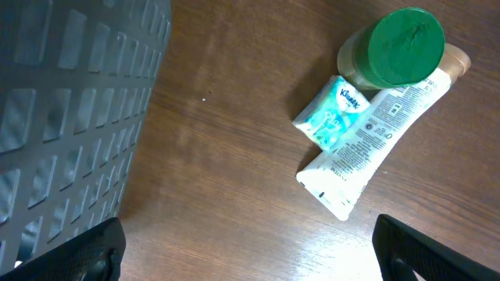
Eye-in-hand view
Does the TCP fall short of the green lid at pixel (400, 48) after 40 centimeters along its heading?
No.
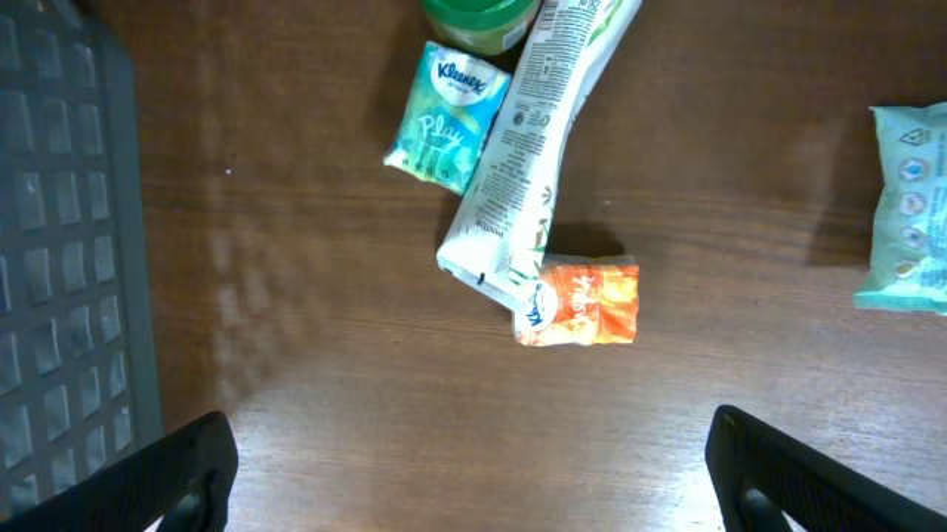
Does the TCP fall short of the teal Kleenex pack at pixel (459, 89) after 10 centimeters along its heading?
Yes.
